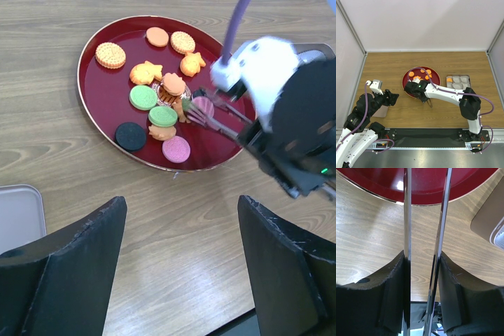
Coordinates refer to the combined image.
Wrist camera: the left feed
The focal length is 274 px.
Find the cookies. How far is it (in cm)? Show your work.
Pixel: (143, 97)
Edge pixels: (129, 98), (157, 98)
Apparent span = 157 - 129 = 28 px
Actual span ~ 4.3 cm
Distance from the camera = focal length * actual span / apparent span = 274 * 4.3 / 28 = 42.1 cm
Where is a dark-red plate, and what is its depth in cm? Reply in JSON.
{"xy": [98, 91], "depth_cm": 41.6}
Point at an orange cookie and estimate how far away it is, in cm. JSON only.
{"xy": [173, 85], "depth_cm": 44.6}
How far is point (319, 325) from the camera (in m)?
0.07
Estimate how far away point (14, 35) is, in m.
0.41
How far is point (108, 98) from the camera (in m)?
0.42
